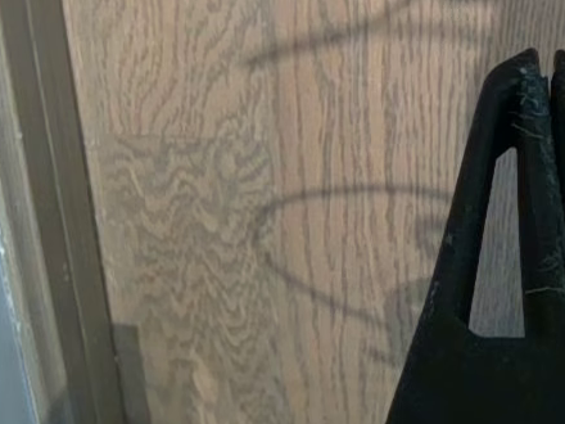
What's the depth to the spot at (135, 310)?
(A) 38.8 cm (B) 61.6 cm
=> B
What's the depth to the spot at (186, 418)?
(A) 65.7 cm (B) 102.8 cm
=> A
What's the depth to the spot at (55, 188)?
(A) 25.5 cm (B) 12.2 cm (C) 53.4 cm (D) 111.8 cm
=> C
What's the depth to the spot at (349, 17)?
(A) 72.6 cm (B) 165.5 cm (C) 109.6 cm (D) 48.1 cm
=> D
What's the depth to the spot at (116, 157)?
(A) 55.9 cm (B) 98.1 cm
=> A
